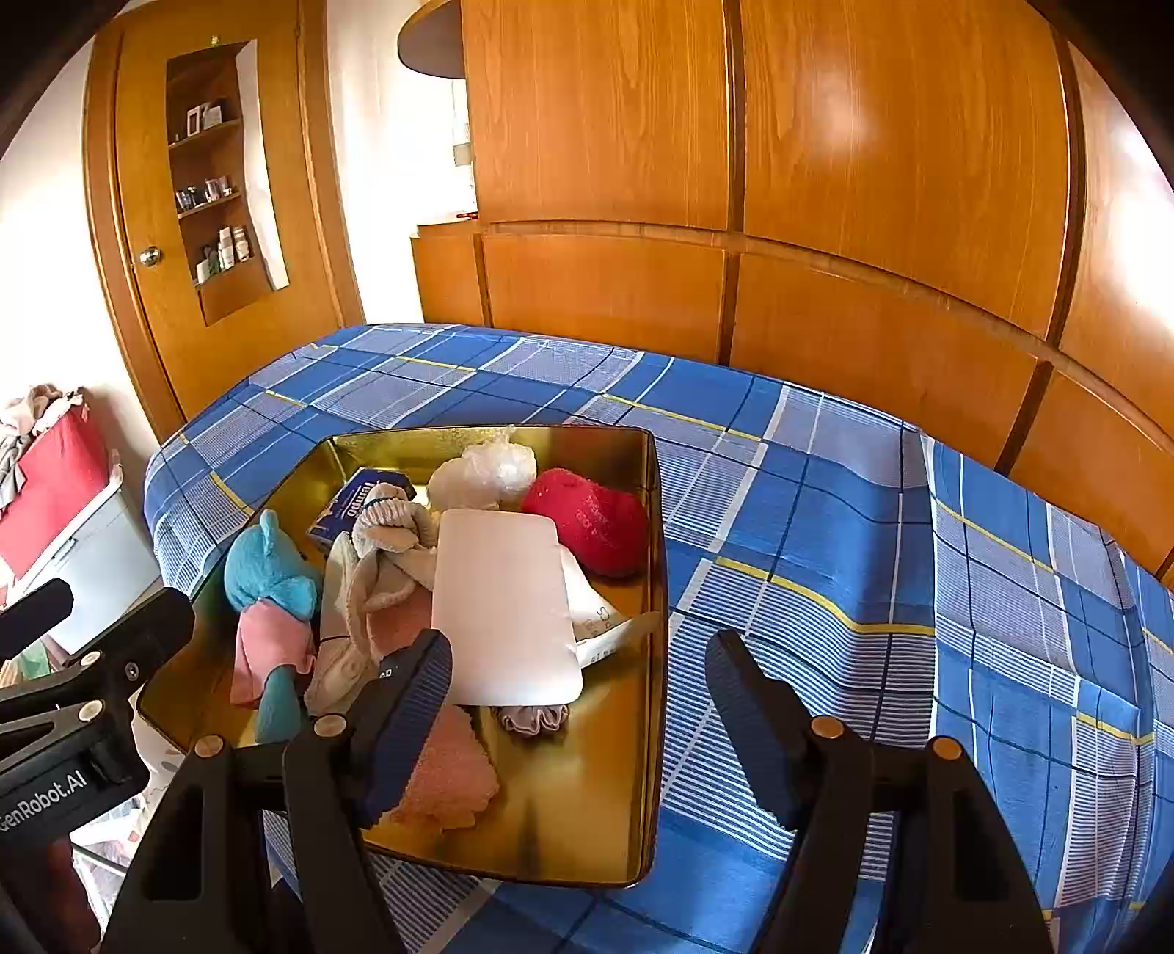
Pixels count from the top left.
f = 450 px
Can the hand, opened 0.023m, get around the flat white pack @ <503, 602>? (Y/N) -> N
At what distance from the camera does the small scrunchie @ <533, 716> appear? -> The depth is 18.6cm.
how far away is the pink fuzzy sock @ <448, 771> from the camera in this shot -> Maybe 15.9cm.
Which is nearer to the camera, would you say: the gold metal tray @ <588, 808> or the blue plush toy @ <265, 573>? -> The gold metal tray is the nearer one.
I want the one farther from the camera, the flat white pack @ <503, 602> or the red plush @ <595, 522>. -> My answer is the red plush.
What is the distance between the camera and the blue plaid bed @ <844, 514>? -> Roughly 30.2cm.
